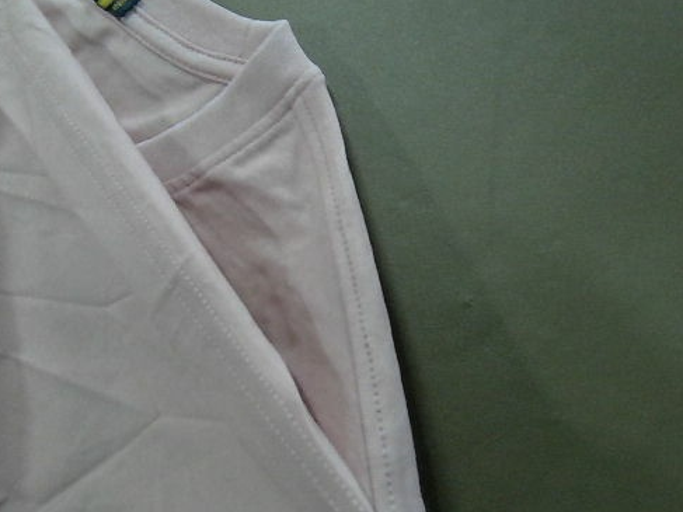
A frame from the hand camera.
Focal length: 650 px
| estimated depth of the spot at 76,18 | 23 cm |
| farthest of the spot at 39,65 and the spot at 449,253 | the spot at 39,65 |
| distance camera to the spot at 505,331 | 19 cm |
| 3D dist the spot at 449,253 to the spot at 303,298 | 5 cm |
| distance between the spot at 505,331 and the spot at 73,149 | 15 cm |
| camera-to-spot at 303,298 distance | 20 cm |
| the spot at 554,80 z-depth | 19 cm |
